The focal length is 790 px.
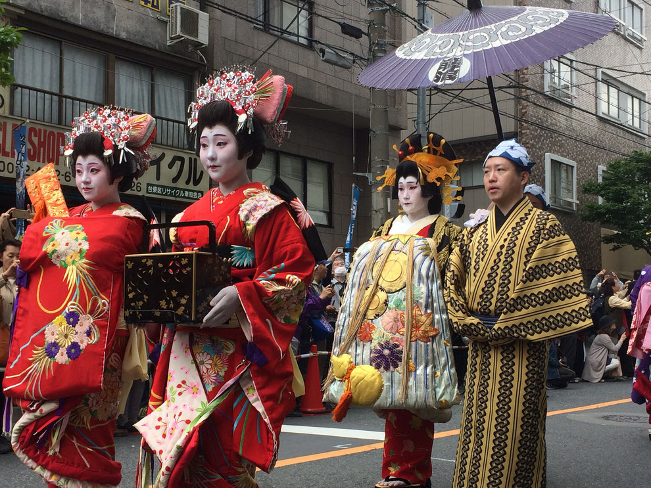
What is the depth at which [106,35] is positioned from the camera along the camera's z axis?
42.3 ft

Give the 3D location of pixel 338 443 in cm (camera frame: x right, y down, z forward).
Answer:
(11, 164, 650)

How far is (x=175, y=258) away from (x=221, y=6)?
11.6m

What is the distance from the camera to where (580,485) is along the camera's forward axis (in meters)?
5.04

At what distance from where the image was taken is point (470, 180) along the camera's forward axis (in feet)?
77.5

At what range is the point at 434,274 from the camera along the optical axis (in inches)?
181

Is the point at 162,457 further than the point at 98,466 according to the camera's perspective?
No

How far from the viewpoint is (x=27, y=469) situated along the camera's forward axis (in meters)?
5.53

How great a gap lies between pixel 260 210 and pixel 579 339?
10884 millimetres

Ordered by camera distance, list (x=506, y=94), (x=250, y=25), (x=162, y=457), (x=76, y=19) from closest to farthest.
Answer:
1. (x=162, y=457)
2. (x=76, y=19)
3. (x=250, y=25)
4. (x=506, y=94)

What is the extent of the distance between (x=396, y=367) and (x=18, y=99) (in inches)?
377

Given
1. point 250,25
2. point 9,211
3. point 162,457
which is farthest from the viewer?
point 250,25

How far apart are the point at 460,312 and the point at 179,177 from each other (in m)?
10.6

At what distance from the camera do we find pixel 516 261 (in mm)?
3922

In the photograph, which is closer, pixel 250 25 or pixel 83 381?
pixel 83 381

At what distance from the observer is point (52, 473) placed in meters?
3.73

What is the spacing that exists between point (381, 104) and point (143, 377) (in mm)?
8189

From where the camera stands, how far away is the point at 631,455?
6.06m

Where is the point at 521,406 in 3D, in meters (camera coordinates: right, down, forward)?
(0.95, 0.79, 3.82)

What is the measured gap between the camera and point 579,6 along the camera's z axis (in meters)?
25.2

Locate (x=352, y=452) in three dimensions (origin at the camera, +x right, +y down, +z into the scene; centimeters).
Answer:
(21, 160, 607)

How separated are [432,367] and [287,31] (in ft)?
40.5

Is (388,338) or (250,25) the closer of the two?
(388,338)
